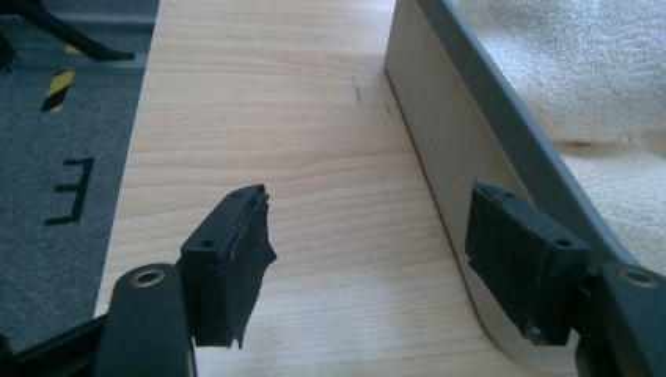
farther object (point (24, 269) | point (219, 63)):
point (24, 269)
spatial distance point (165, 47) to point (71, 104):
986 millimeters
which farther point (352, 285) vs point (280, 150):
point (280, 150)
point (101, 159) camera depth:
893 millimeters
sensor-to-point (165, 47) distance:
257 millimeters
